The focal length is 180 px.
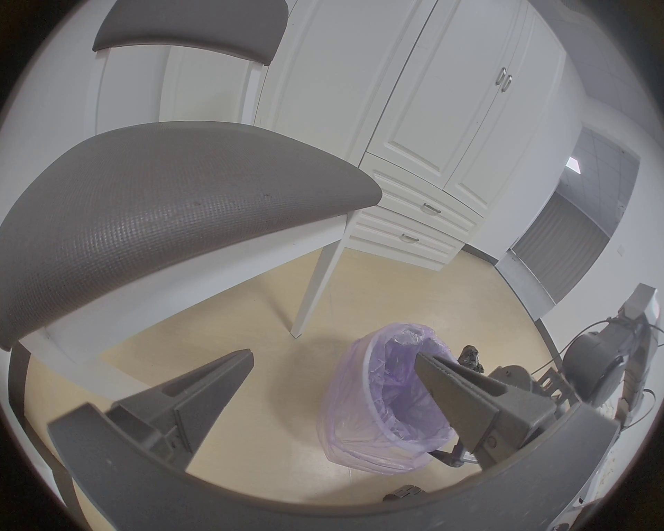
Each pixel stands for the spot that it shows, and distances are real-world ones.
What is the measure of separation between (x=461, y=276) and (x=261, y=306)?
1.409 meters

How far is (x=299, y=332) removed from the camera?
0.457m

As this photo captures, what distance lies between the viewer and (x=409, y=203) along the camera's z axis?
0.727 m

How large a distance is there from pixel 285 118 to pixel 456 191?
779mm

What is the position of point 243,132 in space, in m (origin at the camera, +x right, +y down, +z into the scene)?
(-0.134, -0.204, 0.216)

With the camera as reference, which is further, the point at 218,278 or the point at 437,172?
the point at 437,172

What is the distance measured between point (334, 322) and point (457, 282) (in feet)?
3.392

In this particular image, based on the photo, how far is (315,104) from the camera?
0.454 metres

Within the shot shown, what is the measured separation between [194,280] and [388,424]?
0.273 meters

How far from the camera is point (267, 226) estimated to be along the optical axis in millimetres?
100

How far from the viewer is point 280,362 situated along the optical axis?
417 mm

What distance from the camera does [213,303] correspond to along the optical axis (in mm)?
458

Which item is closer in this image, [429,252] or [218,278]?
[218,278]

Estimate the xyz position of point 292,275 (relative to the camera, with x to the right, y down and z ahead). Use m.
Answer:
(-0.141, 0.031, 0.650)

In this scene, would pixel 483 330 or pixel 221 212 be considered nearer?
pixel 221 212

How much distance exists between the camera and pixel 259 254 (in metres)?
0.145

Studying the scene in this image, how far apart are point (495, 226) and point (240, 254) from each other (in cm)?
234.6

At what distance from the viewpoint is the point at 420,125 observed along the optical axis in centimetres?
50.5

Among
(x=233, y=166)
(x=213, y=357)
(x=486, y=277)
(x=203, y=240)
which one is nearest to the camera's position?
(x=203, y=240)

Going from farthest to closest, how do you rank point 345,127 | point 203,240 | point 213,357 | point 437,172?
point 437,172 → point 345,127 → point 213,357 → point 203,240

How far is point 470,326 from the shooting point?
0.797 meters

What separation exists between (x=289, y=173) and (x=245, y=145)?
3.34 inches

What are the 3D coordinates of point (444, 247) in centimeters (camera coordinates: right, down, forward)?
(65.2, -11.2, 92.7)
